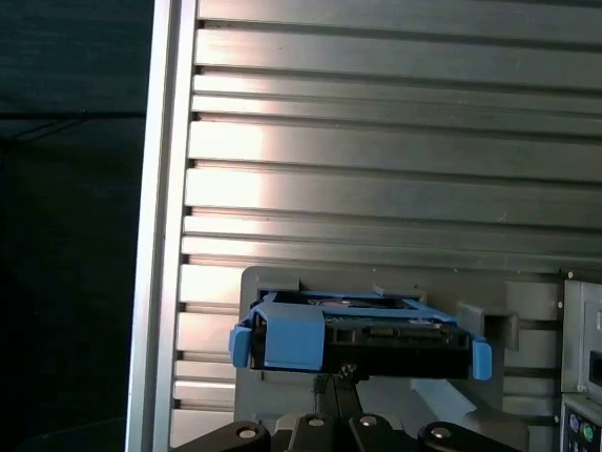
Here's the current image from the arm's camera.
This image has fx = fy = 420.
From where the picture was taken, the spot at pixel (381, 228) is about 34.3 cm away.
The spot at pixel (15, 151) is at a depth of 114.9 cm.
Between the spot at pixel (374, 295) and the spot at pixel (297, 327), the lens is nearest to the spot at pixel (297, 327).
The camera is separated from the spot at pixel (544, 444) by 33.4 cm.
